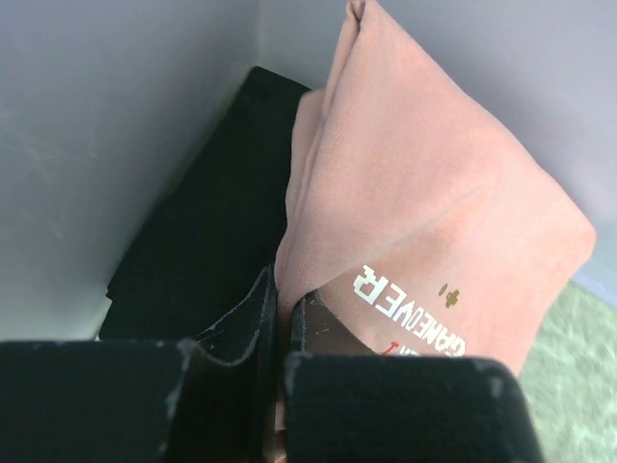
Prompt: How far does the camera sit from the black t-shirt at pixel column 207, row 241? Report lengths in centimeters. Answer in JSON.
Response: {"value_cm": 24.6}

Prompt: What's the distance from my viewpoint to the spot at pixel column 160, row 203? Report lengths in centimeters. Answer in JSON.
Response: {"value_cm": 24.4}

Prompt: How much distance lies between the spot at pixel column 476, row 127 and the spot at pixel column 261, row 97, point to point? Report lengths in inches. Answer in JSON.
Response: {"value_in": 5.9}

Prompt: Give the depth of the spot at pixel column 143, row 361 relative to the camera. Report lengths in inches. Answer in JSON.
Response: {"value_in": 1.3}

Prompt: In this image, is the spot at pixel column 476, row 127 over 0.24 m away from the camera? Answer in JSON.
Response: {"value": false}

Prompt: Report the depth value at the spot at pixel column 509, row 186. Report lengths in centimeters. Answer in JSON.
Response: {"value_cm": 19.4}

